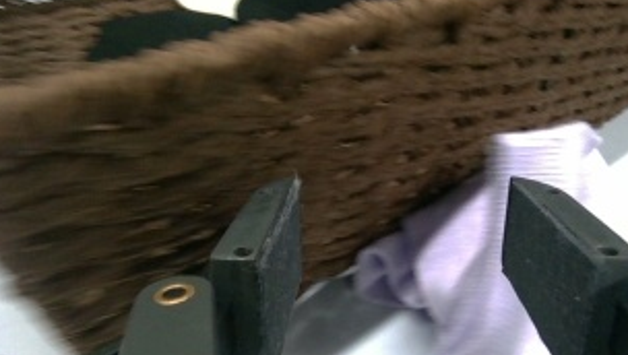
The point at [579, 15] and the point at [265, 217]: which is further from the camera? Answer in a sentence.

Measured from the camera, the farther of the point at [579, 15] and the point at [265, 217] is the point at [579, 15].

I want to know how far the point at [550, 259] is from the camera. Answer in a sentence.

The camera sees the point at [550, 259] at a depth of 3.1 in.

What's the 3D distance the point at [310, 327] to the point at [44, 93]? Answer in a sentence.

The vector from the point at [310, 327] to the point at [44, 93] has a length of 5.3 in.

I wonder if the point at [310, 327] is further away from the camera than the point at [44, 93].

yes

For my depth test, please say which of the point at [315, 153] and the point at [108, 180] is the farther object. Answer in a sentence.

In terms of distance to the camera, between the point at [315, 153] and the point at [108, 180] the larger belongs to the point at [315, 153].

